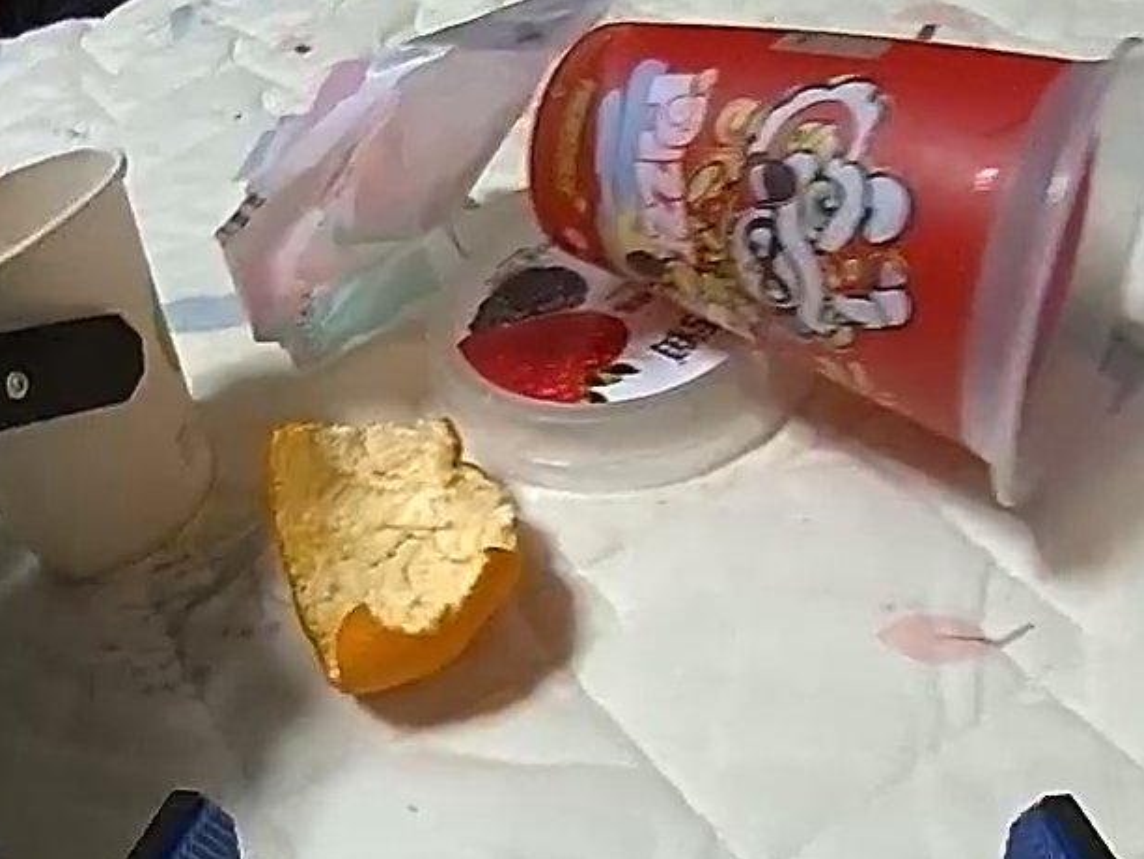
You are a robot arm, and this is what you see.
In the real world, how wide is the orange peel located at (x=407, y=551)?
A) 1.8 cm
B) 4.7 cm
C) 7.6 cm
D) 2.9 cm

B)

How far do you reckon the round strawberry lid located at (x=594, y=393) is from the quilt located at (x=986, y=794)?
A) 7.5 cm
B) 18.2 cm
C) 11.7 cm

C)

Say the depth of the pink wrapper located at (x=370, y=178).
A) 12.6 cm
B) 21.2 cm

B)

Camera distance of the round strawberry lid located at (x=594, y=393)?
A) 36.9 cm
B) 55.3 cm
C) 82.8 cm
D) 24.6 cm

D)

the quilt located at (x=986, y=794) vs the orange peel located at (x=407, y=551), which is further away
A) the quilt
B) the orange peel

B)

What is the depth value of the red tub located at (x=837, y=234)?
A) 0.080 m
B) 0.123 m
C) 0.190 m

C)

